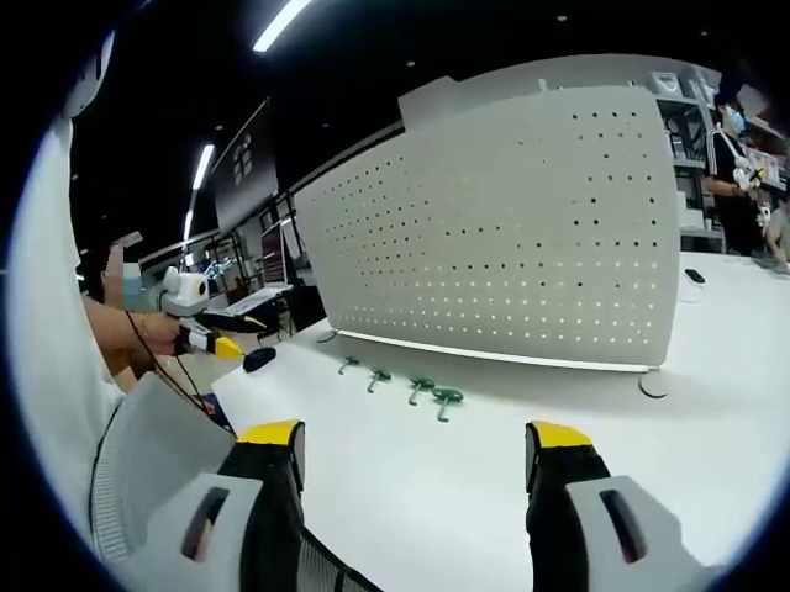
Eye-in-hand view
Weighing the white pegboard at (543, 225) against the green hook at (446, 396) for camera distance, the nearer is the white pegboard.
